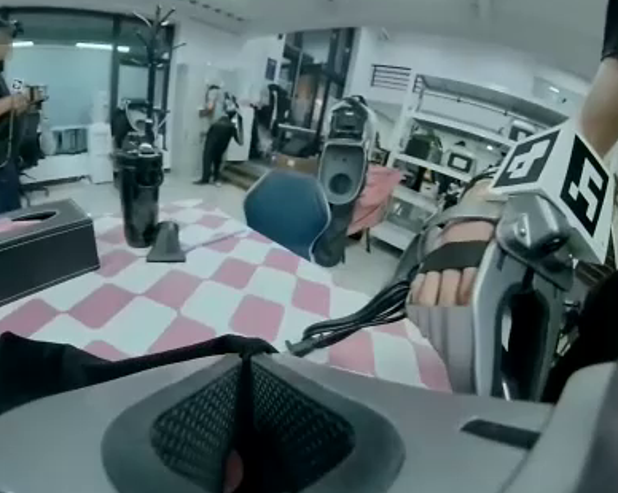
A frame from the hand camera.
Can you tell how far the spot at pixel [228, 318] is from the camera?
around 31.9 centimeters
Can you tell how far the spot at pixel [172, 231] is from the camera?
around 39.5 centimeters
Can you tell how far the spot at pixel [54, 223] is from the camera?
around 22.3 centimeters
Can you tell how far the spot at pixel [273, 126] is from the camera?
around 406.8 centimeters
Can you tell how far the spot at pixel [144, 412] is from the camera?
around 4.8 centimeters
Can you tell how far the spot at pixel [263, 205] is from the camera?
around 116.5 centimeters
